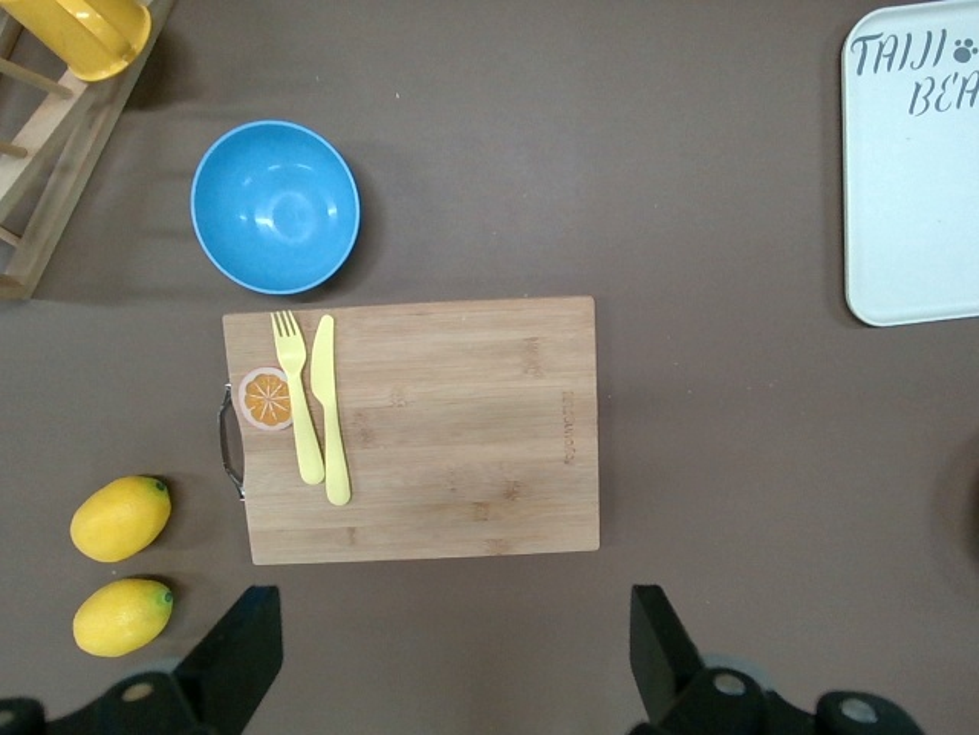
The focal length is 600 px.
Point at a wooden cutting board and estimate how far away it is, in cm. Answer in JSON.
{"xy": [467, 398], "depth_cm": 53.3}
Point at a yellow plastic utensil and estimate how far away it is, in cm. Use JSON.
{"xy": [291, 348], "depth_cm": 52.1}
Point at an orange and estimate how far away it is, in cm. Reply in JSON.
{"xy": [263, 391], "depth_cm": 52.9}
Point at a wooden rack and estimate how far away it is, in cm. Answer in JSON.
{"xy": [69, 129], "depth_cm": 45.8}
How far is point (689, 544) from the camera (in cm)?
56.9
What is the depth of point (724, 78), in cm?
50.5
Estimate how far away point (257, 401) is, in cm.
53.1
